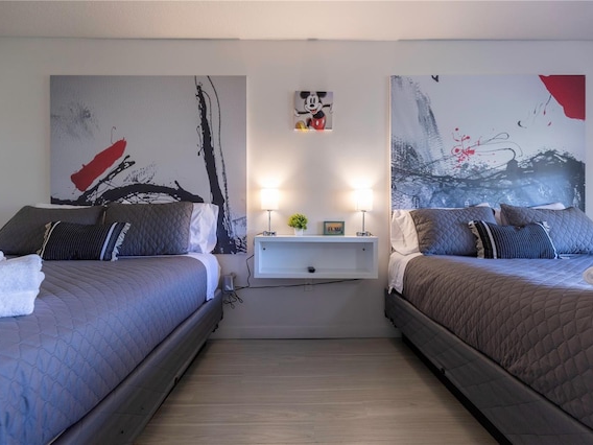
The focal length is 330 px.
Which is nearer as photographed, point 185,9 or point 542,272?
point 542,272

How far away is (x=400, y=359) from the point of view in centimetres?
226

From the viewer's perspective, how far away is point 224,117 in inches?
108

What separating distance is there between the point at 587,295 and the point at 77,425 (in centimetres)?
150

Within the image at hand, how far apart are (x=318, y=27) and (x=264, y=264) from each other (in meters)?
1.92

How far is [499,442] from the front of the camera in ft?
4.53

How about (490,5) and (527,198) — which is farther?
(527,198)

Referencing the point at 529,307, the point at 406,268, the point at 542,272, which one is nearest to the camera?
the point at 529,307

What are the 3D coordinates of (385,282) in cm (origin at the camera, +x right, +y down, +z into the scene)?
(74, 50, 280)

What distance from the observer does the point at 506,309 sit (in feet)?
4.06

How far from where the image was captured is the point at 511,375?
46.4 inches

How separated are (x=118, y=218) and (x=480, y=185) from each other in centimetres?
283

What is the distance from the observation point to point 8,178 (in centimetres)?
275

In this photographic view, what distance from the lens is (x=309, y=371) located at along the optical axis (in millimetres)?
2069

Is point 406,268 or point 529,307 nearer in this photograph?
point 529,307

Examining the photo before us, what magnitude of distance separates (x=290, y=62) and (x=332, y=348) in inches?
90.7

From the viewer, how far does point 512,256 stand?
2.08m

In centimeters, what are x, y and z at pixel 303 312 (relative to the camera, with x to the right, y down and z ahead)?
(6, 75, 277)

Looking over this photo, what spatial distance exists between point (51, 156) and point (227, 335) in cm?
204

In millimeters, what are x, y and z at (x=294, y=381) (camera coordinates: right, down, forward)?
(-9, 911, 1916)

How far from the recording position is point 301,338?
8.89ft

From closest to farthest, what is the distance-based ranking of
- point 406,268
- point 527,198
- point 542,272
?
1. point 542,272
2. point 406,268
3. point 527,198

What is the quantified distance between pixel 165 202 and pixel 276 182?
92 centimetres
